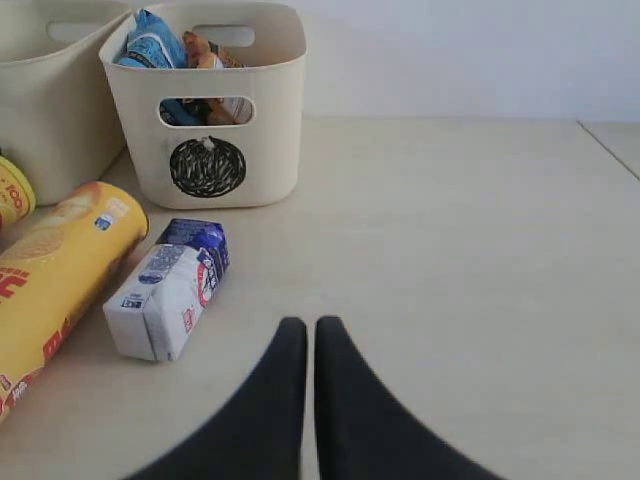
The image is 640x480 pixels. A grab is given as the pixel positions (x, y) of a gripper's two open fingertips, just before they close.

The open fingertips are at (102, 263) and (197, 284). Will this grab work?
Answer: No

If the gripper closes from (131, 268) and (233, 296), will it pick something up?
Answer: Yes

